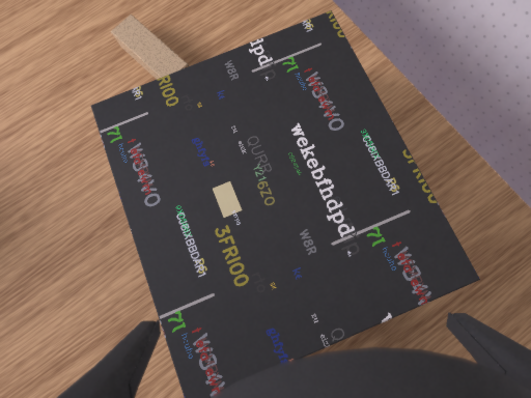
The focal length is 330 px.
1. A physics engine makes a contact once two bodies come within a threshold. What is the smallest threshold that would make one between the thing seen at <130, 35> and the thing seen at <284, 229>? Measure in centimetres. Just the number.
3
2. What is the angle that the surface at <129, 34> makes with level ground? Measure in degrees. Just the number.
0
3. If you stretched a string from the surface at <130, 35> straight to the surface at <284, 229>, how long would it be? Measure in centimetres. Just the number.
20
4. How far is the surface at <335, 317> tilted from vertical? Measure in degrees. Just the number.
90
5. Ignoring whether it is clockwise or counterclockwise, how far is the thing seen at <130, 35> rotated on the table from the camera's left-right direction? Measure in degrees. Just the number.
44
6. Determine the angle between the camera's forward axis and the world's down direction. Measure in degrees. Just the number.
13
